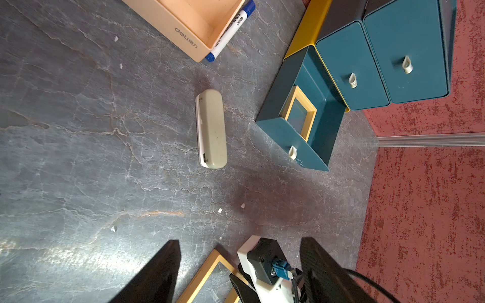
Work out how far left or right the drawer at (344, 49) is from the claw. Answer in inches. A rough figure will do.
7 inches to the right
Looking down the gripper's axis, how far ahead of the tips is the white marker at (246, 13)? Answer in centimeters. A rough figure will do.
31 centimeters
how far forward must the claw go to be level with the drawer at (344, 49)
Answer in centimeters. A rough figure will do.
27 centimeters
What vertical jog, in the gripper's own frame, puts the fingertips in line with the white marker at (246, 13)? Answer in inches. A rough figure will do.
6 inches up
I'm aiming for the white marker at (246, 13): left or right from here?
right
